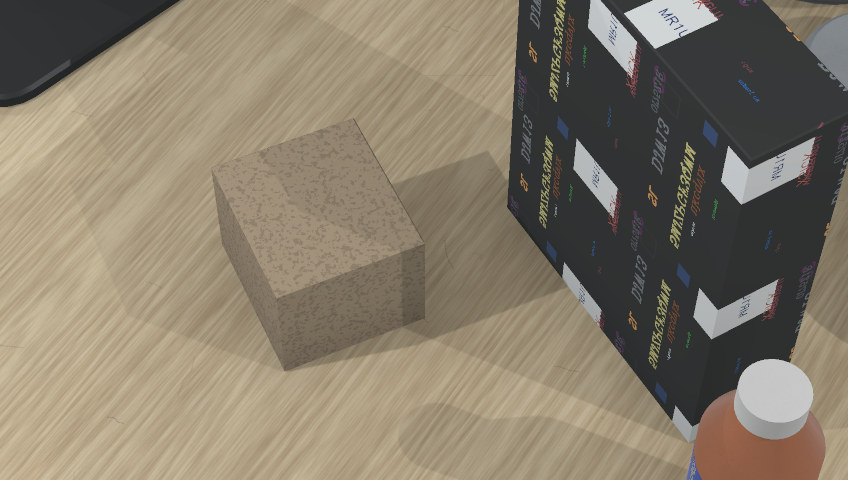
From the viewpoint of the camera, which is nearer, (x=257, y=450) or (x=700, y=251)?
(x=700, y=251)

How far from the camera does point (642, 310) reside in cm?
87.8

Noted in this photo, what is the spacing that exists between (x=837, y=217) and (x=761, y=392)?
0.240m

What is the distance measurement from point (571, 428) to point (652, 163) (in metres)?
0.159

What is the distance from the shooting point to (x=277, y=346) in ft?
2.996

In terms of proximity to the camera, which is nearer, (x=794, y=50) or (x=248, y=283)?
(x=794, y=50)

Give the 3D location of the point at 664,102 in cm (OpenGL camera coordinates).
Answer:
(9.7, 5.6, -76.9)

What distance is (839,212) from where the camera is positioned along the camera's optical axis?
97.8 cm

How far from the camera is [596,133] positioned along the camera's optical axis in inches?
33.11

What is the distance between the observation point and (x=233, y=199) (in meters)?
0.902

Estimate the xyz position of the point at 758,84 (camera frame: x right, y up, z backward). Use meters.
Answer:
(0.132, 0.061, -0.747)

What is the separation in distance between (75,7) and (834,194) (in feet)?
1.516

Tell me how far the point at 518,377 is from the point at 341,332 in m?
0.088

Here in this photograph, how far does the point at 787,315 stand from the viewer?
84.9cm

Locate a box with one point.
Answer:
(320,243)

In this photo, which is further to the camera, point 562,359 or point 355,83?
point 355,83

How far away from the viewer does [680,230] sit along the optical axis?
806mm

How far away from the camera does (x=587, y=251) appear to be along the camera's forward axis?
0.907 meters
